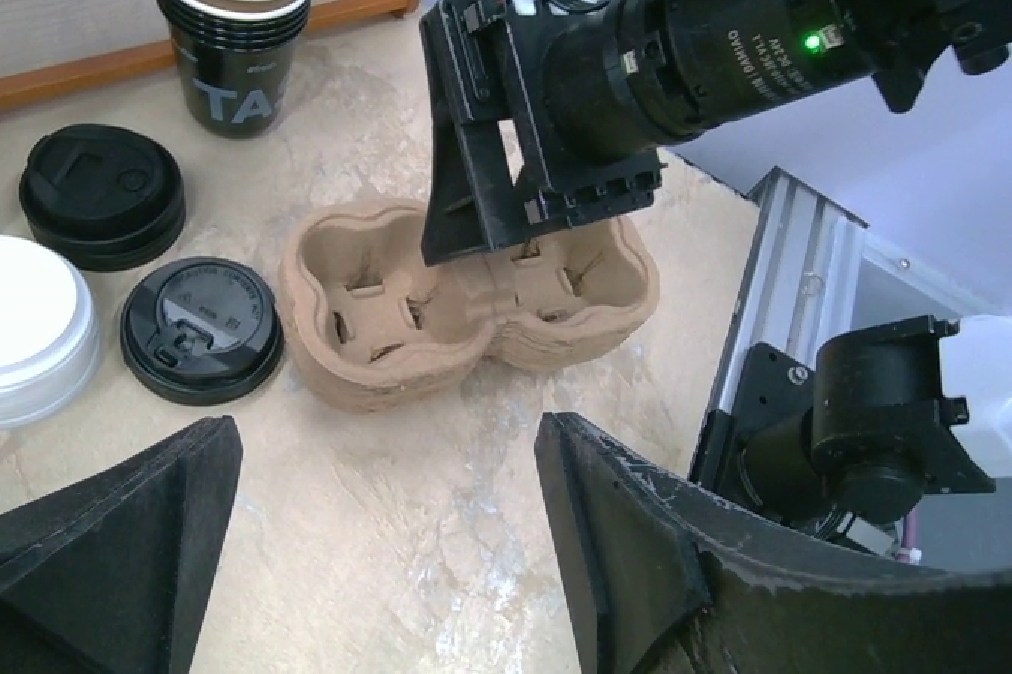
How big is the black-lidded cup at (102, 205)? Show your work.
Actual size ≈ 8.8 cm
Opposite edges: (102, 125), (102, 271)
Size in pixels = 271 - 125 = 146 px
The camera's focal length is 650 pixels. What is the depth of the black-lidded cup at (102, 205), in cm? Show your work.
Distance = focal length × actual size / size in pixels = 650 × 8.8 / 146 = 39.2 cm
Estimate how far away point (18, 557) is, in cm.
7.0
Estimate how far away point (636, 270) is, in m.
0.380
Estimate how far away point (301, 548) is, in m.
0.341
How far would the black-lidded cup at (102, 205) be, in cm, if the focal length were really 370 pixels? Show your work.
Distance = focal length × actual size / size in pixels = 370 × 8.8 / 146 = 22.3 cm
